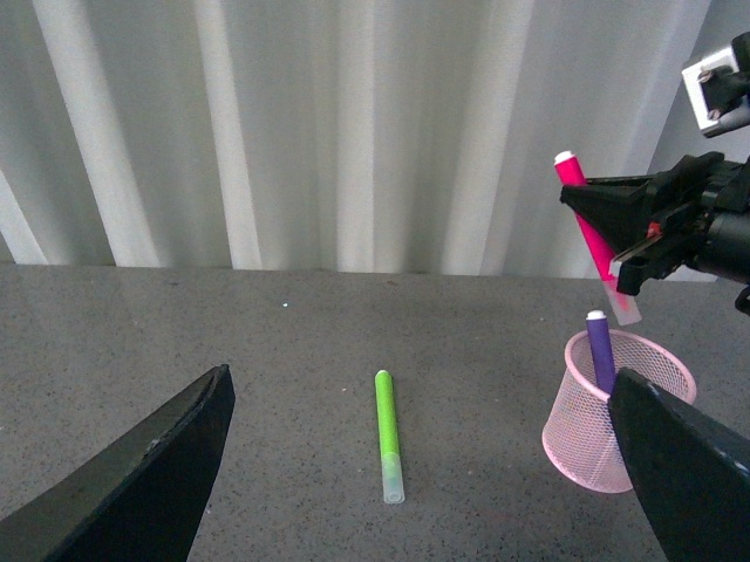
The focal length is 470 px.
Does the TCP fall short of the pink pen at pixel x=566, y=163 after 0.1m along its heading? yes
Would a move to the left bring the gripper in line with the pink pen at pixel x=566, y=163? no
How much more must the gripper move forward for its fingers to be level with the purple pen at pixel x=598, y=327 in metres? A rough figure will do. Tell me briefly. About 0.22m, forward only.
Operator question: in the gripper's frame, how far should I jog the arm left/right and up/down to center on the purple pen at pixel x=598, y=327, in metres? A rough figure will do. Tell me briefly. It's 0.17m right and 0.14m down.
